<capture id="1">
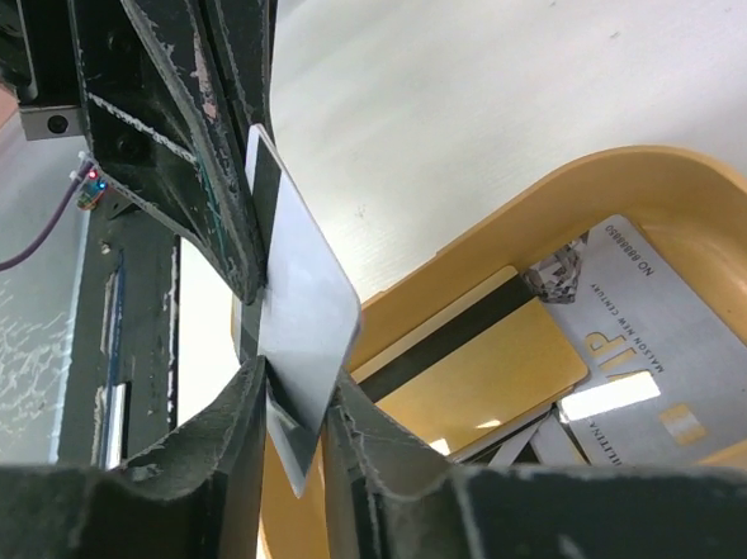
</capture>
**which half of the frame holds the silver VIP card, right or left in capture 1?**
right

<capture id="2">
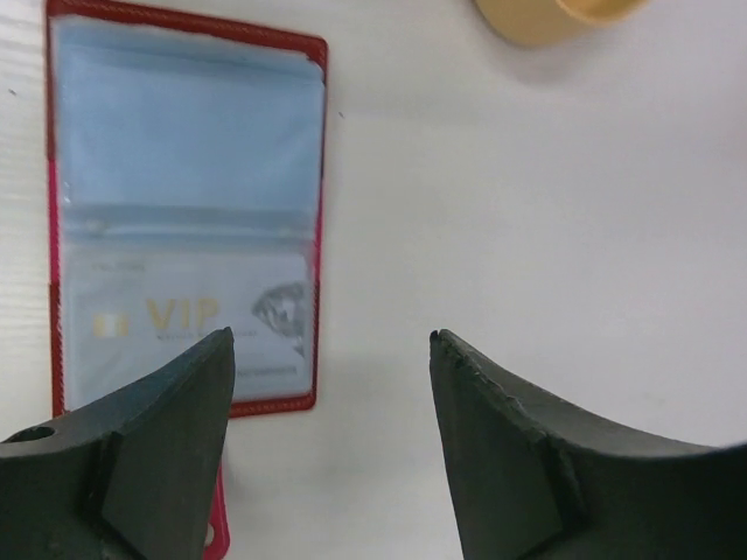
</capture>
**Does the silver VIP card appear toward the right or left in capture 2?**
left

